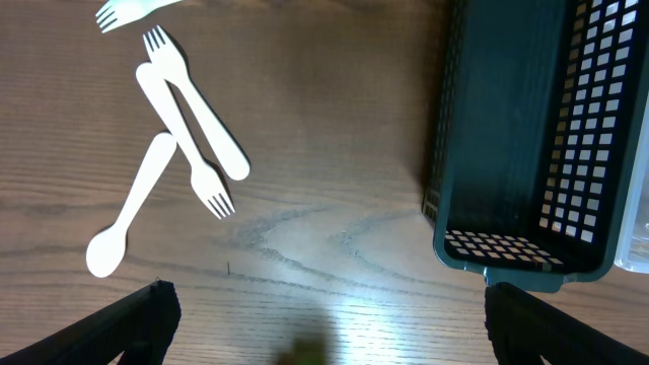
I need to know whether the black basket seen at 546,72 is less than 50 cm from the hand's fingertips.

Yes

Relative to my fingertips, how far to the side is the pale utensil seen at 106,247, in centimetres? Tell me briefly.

21.7 cm left or so.

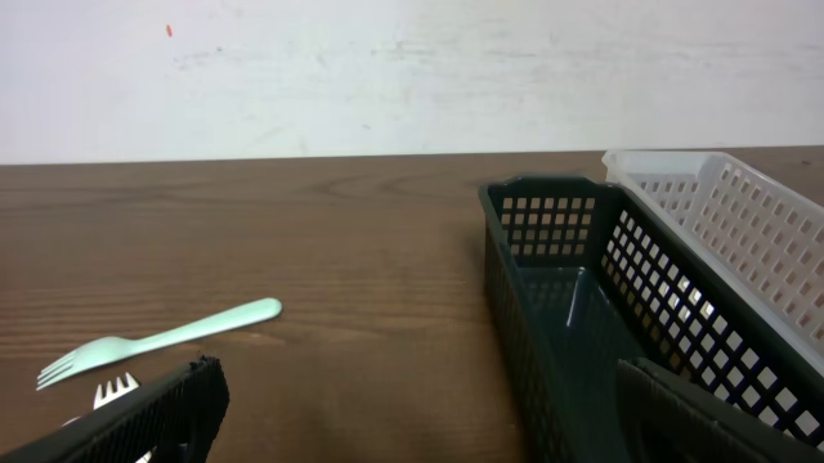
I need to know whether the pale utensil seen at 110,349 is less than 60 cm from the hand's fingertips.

Yes

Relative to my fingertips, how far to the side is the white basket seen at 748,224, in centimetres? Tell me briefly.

28.8 cm right or so.

